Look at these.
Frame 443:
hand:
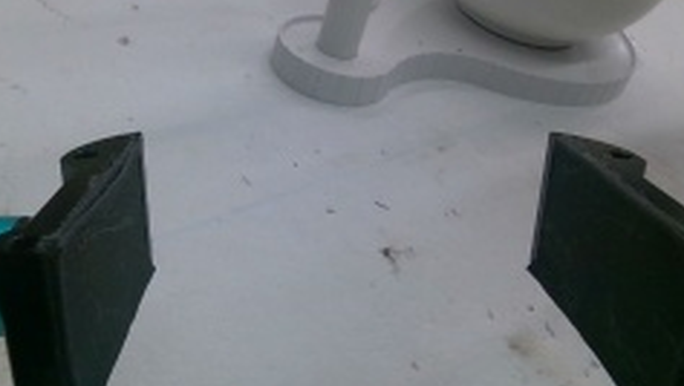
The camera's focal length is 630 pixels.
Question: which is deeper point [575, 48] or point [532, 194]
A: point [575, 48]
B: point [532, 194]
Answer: A: point [575, 48]

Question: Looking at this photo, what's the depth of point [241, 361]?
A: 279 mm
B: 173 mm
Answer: B: 173 mm

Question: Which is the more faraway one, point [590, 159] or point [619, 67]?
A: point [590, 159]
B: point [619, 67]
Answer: B: point [619, 67]

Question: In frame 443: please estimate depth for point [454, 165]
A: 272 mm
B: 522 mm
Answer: A: 272 mm

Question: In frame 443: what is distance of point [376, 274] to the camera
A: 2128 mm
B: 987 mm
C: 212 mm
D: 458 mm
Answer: C: 212 mm

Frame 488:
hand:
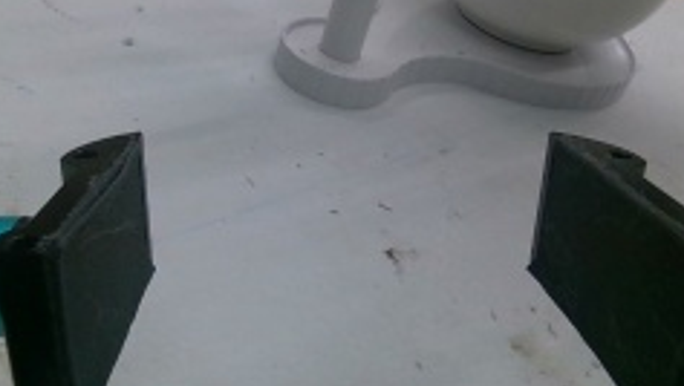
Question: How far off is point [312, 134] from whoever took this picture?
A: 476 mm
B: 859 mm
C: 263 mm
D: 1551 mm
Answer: C: 263 mm

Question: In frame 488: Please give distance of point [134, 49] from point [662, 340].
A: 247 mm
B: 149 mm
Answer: A: 247 mm

